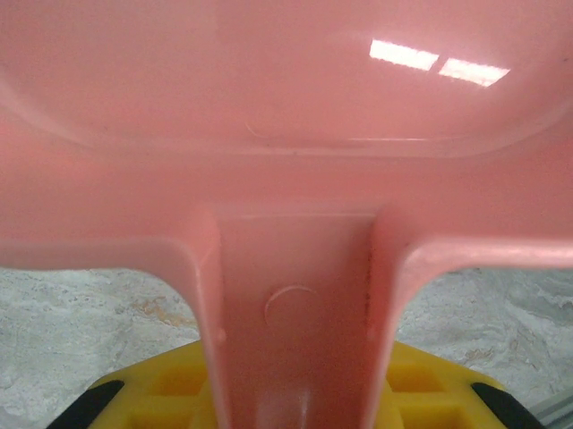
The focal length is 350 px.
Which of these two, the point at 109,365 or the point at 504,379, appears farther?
the point at 504,379

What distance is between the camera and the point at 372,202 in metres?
0.05

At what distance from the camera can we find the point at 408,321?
0.42 metres

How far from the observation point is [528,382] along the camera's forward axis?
0.47m

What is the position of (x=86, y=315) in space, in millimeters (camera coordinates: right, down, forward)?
(-170, 83, 290)

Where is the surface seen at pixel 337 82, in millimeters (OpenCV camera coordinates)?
(9, -26, 68)

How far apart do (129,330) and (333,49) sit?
0.30 meters

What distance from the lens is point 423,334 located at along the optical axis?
421 mm

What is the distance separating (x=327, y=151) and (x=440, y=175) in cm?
2.1

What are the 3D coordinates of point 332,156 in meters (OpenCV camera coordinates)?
(0.008, -0.011, 0.067)

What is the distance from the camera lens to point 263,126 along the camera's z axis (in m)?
0.07

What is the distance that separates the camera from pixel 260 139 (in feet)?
0.23

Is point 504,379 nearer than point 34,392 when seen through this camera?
No

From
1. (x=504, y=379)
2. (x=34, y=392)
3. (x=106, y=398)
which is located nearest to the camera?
(x=106, y=398)

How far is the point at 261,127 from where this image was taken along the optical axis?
0.231 ft

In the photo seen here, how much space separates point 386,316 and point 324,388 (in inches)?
0.78

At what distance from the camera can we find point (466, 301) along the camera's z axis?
461 millimetres

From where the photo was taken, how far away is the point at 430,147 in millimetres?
67

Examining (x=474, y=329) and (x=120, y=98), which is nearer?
(x=120, y=98)

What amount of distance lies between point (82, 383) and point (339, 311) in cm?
30.8

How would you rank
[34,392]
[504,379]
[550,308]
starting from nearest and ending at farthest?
[34,392] < [504,379] < [550,308]

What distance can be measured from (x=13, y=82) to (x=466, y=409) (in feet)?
0.33

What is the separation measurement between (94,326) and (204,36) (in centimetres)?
29.6
